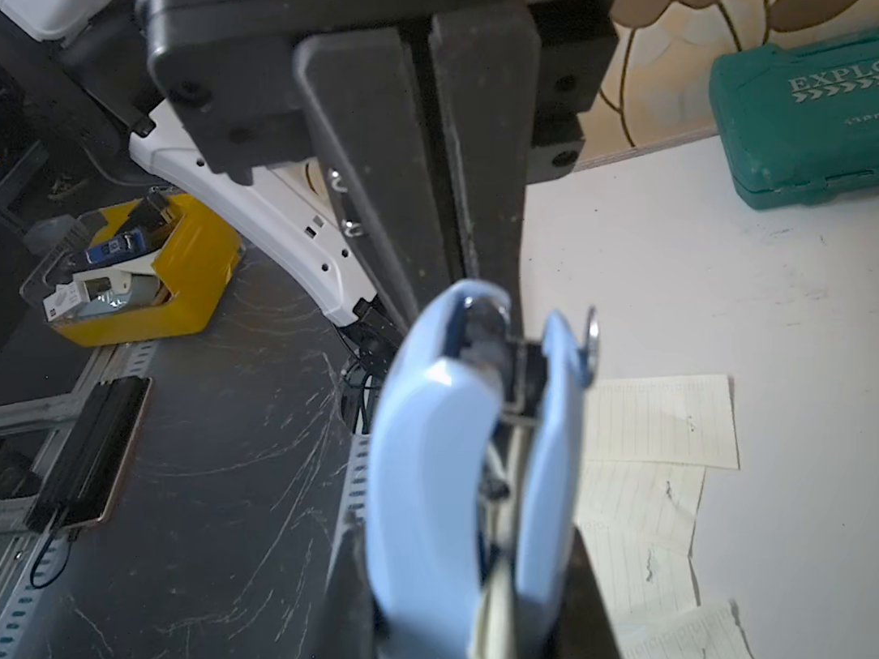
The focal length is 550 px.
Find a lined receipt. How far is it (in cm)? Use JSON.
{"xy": [667, 421], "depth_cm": 43.6}
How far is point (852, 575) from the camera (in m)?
0.338
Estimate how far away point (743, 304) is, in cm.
47.2
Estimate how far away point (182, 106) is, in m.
0.105
